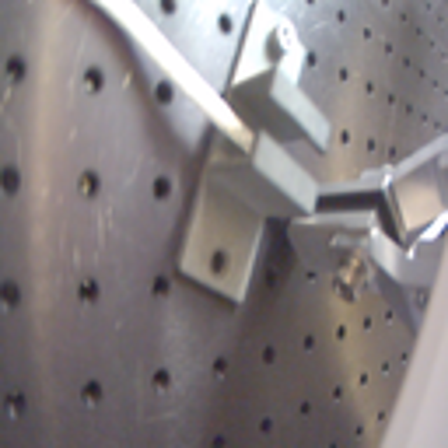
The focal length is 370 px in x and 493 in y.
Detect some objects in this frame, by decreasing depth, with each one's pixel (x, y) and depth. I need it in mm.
1. metal angle bracket: [236, 197], 128 mm
2. white rod: [124, 15], 100 mm

